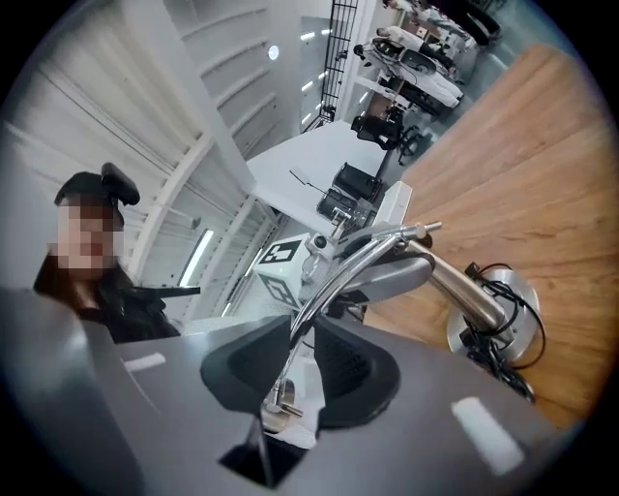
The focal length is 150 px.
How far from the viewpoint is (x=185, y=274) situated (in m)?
1.99

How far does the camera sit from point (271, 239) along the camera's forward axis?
17.421 ft

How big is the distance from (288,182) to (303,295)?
147.43 inches

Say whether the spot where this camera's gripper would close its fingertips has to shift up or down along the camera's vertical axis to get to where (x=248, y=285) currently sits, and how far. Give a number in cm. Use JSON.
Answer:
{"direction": "down", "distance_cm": 141.8}

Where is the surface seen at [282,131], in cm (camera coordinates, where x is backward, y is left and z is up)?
(-640.6, 124.2, 586.0)

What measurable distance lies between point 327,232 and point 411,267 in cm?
265.9

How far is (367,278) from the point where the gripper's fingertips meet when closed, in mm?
63

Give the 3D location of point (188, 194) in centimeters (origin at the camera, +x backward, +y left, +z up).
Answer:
(-169.5, 170.2, 72.2)

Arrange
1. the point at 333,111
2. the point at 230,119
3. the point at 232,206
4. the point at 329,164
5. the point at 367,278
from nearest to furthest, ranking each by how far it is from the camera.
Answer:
the point at 367,278 < the point at 232,206 < the point at 329,164 < the point at 230,119 < the point at 333,111

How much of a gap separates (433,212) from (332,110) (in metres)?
7.74

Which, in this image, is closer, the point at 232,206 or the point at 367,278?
the point at 367,278

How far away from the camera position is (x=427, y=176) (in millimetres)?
527

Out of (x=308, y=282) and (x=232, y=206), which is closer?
(x=308, y=282)

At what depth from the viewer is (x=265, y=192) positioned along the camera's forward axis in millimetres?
2795

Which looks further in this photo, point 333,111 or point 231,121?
point 333,111

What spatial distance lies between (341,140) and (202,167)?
158.16 inches

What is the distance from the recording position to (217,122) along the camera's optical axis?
1218 millimetres

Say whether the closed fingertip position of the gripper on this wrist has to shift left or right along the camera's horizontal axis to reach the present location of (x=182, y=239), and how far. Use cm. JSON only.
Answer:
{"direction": "left", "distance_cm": 205.5}

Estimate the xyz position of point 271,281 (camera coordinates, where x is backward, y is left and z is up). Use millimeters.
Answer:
(-178, 45, -46)

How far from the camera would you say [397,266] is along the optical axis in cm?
10.2

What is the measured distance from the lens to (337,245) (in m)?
0.20

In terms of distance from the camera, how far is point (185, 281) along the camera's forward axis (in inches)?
79.93

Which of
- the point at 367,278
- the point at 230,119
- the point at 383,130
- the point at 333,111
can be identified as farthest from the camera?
the point at 333,111

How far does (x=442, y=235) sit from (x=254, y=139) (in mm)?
7942

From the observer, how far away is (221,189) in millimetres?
2293

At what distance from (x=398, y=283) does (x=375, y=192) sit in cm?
363.9

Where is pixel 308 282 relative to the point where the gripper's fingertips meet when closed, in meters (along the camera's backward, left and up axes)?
(-0.061, -0.008, 0.009)
